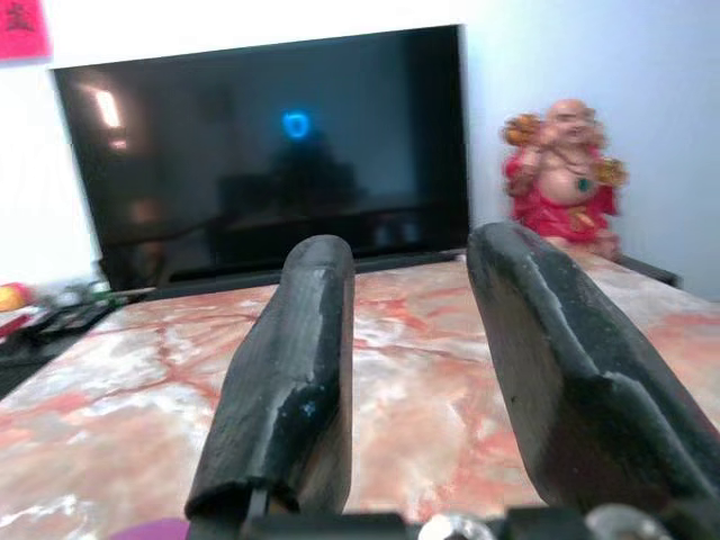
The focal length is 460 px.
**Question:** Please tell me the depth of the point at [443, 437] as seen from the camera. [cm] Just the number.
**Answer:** 36.6

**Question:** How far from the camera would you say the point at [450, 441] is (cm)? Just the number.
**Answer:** 35.9

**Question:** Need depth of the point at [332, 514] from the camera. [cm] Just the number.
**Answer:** 5.5

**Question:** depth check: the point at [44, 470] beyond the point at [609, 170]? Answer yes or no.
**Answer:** no

